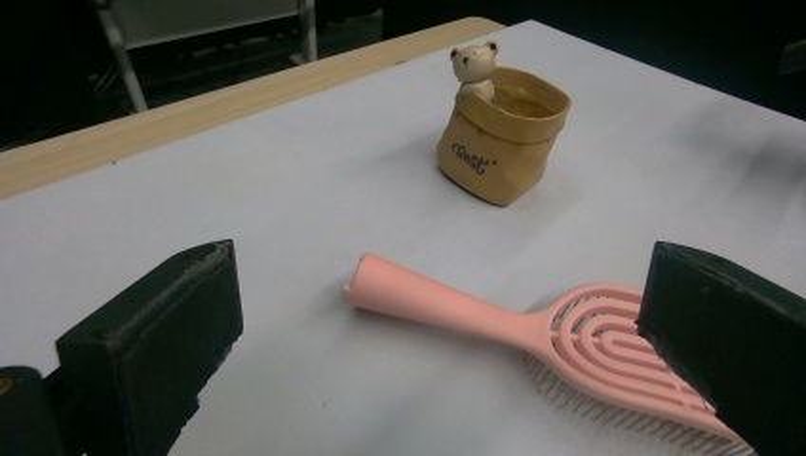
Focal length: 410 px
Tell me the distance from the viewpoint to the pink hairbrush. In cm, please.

20.8

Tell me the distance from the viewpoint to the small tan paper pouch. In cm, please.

27.5

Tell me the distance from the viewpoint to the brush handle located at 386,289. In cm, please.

21.7

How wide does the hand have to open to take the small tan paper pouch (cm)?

7.1

